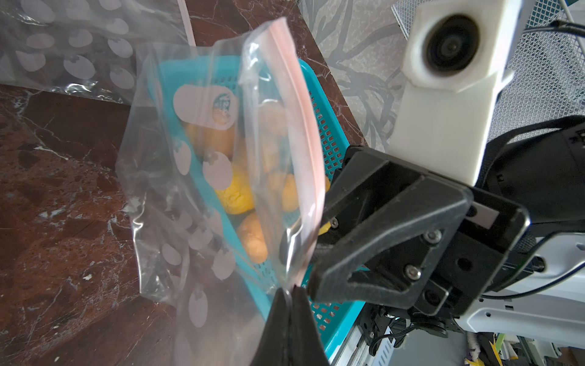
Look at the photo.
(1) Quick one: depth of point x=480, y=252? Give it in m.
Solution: 0.100 meters.
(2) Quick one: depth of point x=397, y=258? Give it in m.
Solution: 0.109 meters.
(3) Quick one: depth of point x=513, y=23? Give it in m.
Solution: 0.077 meters.
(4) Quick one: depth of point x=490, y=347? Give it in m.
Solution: 0.602 meters.
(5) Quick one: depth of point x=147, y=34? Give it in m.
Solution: 0.299 meters.
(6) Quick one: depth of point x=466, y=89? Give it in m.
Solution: 0.094 meters.
